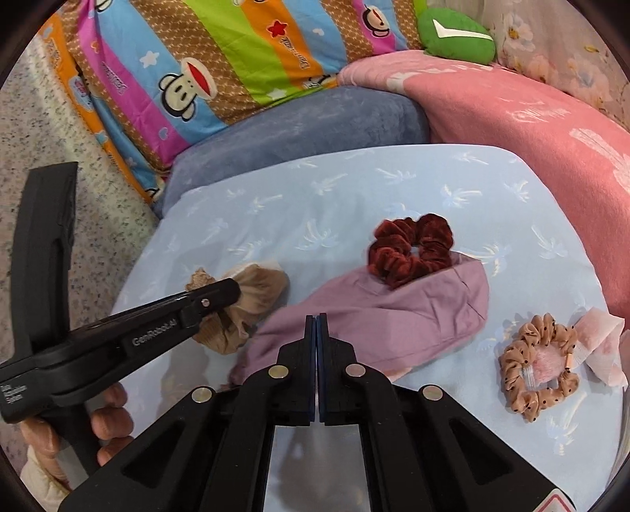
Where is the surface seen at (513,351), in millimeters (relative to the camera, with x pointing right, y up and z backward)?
(135, -59, -119)

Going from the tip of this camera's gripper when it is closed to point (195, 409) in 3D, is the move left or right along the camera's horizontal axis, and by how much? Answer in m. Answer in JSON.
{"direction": "left", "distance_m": 0.036}

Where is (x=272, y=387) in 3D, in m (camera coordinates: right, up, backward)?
(-0.014, -0.038, -0.068)

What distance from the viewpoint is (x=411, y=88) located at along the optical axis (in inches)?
18.47

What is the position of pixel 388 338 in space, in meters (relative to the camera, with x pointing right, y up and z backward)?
(0.042, -0.044, -0.136)

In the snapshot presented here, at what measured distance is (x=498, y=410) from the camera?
4.28 inches

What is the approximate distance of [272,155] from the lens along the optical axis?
1.615 ft

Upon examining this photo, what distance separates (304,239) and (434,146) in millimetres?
252

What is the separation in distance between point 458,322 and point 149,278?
1.289 ft

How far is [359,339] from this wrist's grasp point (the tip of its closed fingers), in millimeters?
26

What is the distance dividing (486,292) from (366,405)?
127 mm

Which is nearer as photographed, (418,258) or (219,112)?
(418,258)

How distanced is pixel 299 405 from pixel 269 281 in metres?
0.135

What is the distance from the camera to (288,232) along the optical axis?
27.2 cm

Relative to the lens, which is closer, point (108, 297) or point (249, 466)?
point (249, 466)

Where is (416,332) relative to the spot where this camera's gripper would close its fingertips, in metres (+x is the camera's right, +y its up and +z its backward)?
(0.060, -0.005, -0.007)

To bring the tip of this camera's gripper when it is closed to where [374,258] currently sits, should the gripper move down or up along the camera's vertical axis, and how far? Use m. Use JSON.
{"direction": "up", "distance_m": 0.042}

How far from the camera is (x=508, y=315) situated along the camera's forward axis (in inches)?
5.75

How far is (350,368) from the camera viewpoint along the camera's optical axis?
0.256ft

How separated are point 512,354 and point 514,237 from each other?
0.126 meters

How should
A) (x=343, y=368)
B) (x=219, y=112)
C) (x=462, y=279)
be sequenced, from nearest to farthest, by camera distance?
1. (x=343, y=368)
2. (x=462, y=279)
3. (x=219, y=112)

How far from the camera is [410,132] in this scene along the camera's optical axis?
545 millimetres

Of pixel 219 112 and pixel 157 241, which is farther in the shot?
pixel 219 112

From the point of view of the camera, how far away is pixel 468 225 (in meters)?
0.208

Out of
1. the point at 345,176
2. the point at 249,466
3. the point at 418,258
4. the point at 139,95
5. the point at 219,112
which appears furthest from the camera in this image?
the point at 219,112

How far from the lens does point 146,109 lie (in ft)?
1.688

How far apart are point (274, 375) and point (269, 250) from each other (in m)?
0.201
